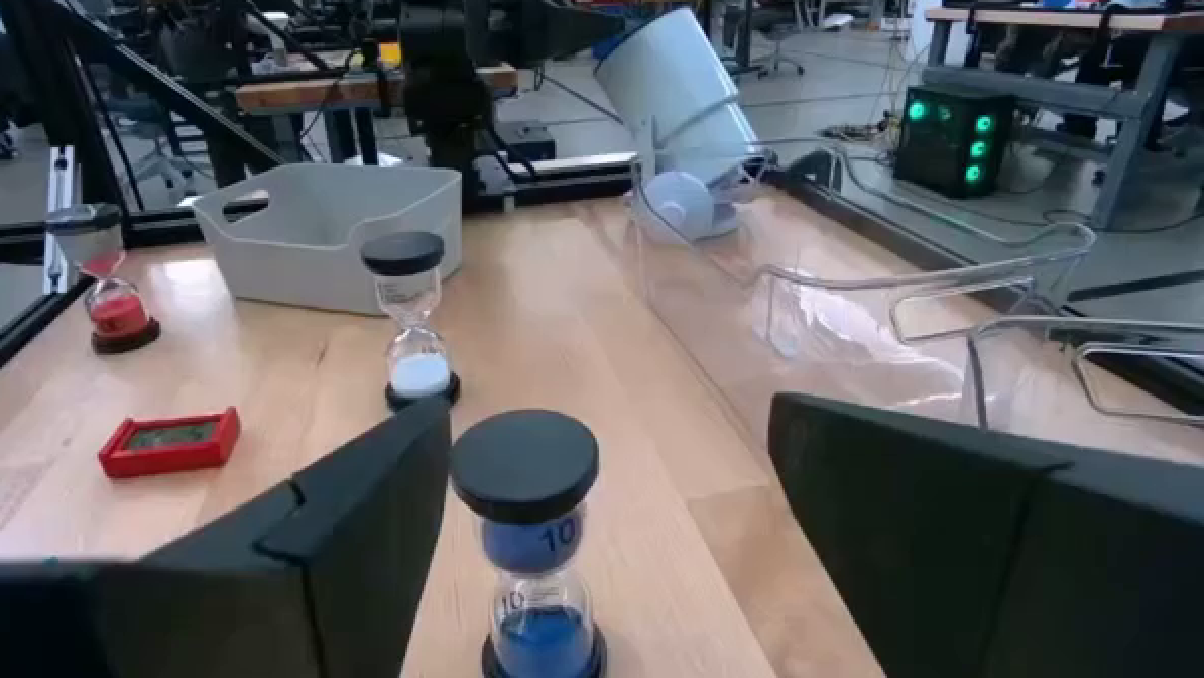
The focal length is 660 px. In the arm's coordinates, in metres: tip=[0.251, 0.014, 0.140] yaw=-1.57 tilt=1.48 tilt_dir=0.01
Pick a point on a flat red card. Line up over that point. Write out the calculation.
Flat red card: pixel (170, 440)
Spot straight below the gripper: below the image
Gap right in the image ≈ -0.234 m
Gap up in the image ≈ 0.202 m
Image right, in the arm's axes = (cos(yaw), sin(yaw)) = (cos(-1.57), sin(-1.57)) = (0.001, -1.000)
Image up, in the arm's axes = (-sin(yaw), cos(yaw)) = (1.000, 0.001)
Move = gap right · image right + gap up · image up = -0.234 · (0.001, -1.000) + 0.202 · (1.000, 0.001) = (0.202, 0.234) m
Target = tip + move = (0.251, 0.014) + (0.202, 0.234) = (0.453, 0.248) m
Length of the move = √(0.202² + 0.234²) = 0.309 m
Lined up before the move (within 0.02 m)? 0.309 ≥ 0.02, so no
